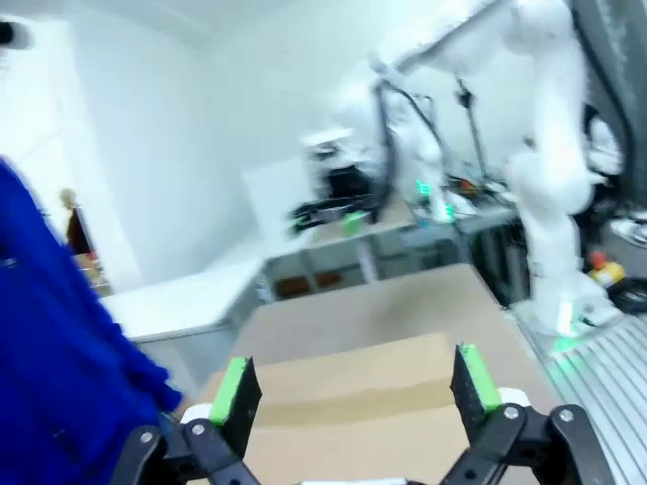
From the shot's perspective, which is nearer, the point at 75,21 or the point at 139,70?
the point at 75,21

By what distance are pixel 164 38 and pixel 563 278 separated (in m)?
2.93

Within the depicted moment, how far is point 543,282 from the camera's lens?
2.280 ft

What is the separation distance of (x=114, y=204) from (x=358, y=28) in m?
2.34

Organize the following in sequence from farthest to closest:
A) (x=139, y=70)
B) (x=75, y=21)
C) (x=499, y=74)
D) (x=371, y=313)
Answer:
(x=499, y=74), (x=139, y=70), (x=75, y=21), (x=371, y=313)

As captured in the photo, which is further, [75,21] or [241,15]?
[241,15]

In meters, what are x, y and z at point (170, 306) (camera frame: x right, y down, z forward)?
(-0.571, 0.164, 1.209)

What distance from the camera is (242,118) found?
2.96 metres

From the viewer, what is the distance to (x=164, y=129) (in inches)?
86.45

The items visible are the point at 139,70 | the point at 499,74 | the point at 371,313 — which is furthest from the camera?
the point at 499,74

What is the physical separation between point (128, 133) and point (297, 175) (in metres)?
1.08

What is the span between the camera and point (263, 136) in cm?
301.5

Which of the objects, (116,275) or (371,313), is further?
(116,275)

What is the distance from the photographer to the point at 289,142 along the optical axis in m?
3.02

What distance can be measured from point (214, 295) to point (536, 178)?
100.9cm

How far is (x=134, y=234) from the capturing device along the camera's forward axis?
71.14 inches

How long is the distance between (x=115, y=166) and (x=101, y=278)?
682 millimetres

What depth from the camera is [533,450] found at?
0.08m

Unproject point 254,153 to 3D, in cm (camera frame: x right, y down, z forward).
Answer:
(-67.3, -94.5, 306.4)

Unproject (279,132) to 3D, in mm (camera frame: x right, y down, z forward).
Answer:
(-443, -1102, 2996)

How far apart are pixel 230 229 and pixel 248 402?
286.5 cm

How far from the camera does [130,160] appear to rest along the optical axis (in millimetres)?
1837

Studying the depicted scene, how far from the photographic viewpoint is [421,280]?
2.861 ft
